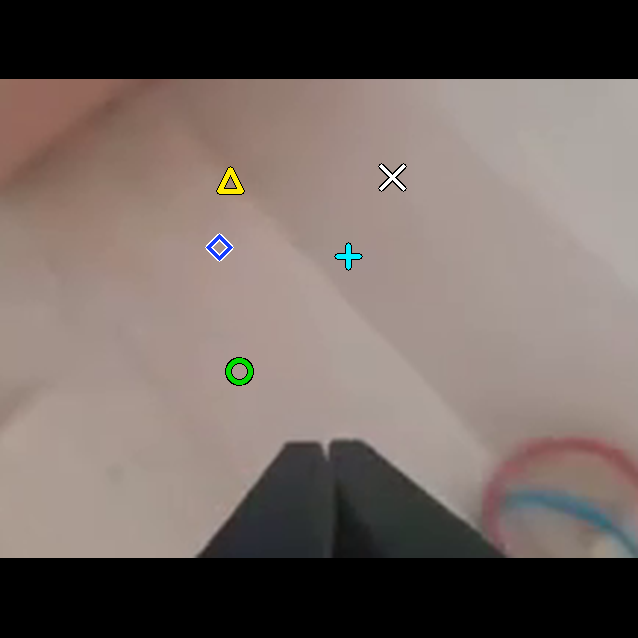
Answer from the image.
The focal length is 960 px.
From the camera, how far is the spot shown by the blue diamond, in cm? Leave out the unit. 23.8
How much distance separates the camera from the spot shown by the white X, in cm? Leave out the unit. 23.3
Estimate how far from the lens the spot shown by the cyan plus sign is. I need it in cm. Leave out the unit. 23.2
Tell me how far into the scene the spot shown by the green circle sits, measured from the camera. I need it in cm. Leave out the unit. 23.2
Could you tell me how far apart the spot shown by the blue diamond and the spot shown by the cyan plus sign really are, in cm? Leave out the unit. 3.3
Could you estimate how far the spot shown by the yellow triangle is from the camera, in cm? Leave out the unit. 24.0
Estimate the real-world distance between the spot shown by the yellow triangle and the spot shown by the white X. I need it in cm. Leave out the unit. 4.0
